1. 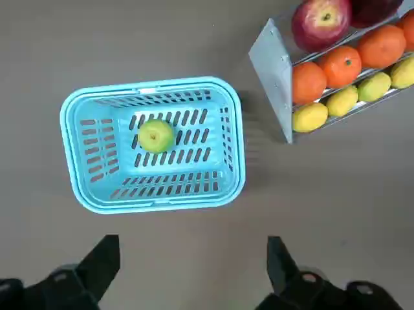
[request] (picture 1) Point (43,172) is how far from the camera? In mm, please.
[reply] The estimated depth of point (43,172) from the camera is 645 mm.
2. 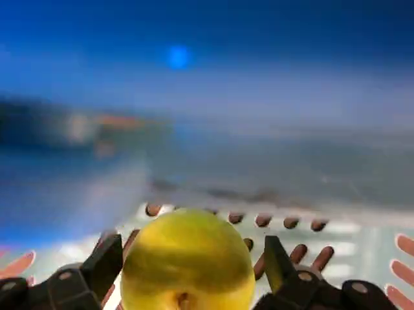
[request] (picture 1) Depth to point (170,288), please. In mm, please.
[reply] The distance between the camera and point (170,288) comes out to 696 mm.
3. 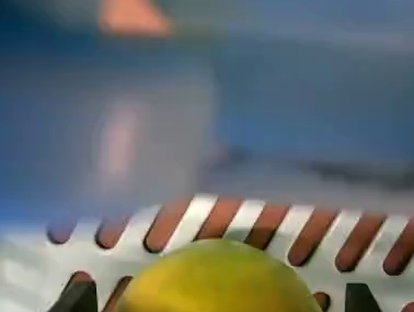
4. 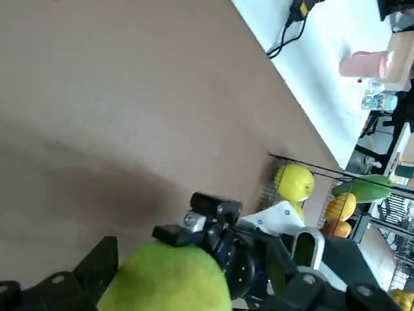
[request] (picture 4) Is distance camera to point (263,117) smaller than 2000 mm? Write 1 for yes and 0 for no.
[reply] 1
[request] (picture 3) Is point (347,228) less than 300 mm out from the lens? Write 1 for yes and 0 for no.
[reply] 1
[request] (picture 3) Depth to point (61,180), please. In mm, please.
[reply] Judging by eye, point (61,180) is 196 mm from the camera.
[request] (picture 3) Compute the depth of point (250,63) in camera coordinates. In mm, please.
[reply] The z-distance from the camera to point (250,63) is 181 mm.
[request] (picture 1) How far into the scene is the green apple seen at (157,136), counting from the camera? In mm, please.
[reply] Judging by eye, the green apple seen at (157,136) is 554 mm from the camera.
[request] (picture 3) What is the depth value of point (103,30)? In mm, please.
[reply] Point (103,30) lies at roughly 185 mm from the camera.
